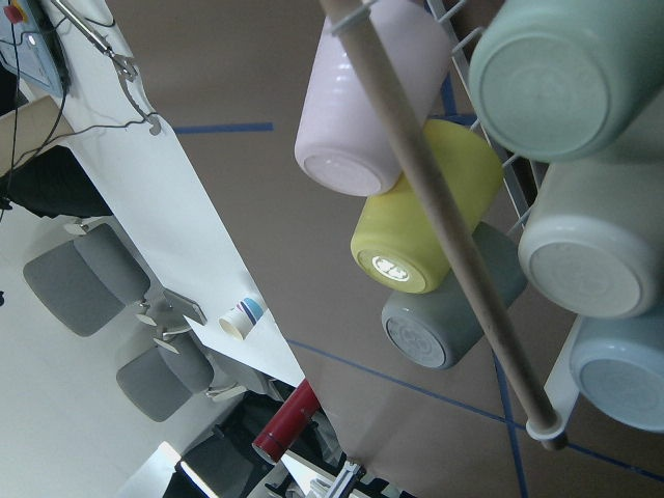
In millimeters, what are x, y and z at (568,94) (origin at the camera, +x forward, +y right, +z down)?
(158, 77, -51)

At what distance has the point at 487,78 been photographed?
172mm

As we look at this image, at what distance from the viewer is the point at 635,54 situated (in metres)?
0.144

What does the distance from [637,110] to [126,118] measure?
3.044 feet

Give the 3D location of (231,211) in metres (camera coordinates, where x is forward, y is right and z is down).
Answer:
(0.680, -0.142, -0.057)

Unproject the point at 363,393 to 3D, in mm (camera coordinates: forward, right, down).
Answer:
(805, 52, 237)

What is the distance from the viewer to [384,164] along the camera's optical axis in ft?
0.795

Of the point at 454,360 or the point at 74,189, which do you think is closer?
the point at 454,360

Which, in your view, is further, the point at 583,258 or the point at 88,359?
the point at 88,359

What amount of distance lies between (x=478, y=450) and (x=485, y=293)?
1.846 feet

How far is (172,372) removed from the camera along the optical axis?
2.681m

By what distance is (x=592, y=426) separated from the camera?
51.0 cm

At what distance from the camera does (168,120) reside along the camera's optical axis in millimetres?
626

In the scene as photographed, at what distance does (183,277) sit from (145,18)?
33.37 inches

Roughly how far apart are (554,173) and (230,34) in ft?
1.198

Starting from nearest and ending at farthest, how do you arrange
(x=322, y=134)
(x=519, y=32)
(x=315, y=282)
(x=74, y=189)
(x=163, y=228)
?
(x=519, y=32) → (x=322, y=134) → (x=315, y=282) → (x=163, y=228) → (x=74, y=189)

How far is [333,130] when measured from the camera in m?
0.238

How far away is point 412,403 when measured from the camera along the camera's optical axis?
28.42 inches

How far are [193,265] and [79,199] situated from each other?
42.0 cm

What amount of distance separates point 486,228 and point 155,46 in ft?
1.428

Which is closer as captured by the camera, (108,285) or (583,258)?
(583,258)

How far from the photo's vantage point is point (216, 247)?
103.3 centimetres

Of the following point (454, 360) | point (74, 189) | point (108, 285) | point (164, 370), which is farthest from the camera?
point (164, 370)
